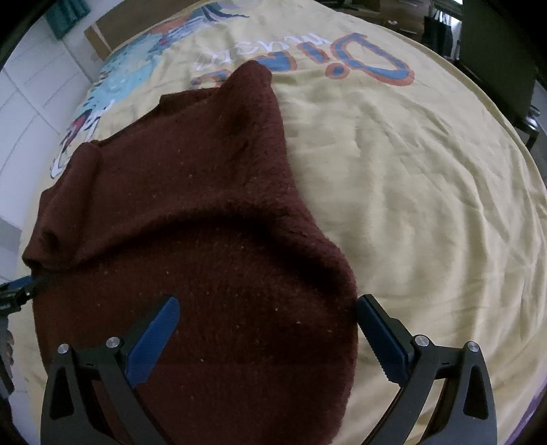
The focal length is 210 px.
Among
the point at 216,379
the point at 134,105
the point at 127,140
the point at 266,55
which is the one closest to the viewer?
the point at 216,379

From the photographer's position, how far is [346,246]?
0.451 feet

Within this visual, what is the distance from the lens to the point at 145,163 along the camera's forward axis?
19.6 cm

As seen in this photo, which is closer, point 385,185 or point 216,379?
point 216,379

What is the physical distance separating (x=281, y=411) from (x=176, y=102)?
33.6 cm

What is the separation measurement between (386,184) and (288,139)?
0.306 feet

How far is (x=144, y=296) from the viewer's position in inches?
5.76

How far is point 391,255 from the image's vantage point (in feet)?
0.421

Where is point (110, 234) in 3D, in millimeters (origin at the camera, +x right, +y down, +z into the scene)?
(-166, 0, 176)

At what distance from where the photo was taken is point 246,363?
11.7 centimetres

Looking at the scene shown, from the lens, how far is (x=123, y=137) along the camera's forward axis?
236 millimetres

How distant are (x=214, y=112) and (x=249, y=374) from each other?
0.229m

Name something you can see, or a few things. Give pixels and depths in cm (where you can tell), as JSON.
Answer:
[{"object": "dark maroon sweater", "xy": [191, 219], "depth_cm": 15.3}, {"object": "pale yellow bedsheet", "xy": [427, 205], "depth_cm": 13.2}, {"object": "printed lettering", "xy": [313, 52]}]

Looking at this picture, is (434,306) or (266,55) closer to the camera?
(434,306)

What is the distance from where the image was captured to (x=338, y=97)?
0.617ft

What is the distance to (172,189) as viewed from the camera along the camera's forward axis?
17.2 centimetres

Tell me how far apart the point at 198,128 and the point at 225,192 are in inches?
3.72

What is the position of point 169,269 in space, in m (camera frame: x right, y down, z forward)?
(-0.077, 0.027, 0.149)
